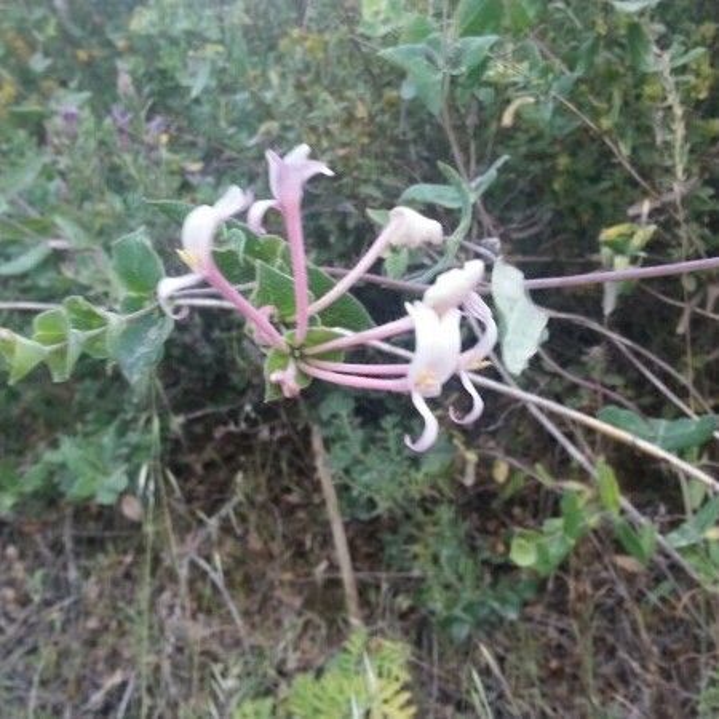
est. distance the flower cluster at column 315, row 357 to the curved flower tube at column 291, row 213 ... 0.036 m
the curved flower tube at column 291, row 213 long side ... 0.041 m
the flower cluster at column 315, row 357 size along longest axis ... 0.075 m
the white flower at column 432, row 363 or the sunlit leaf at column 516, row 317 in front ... the white flower
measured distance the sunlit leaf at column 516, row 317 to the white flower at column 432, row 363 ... 0.061 m
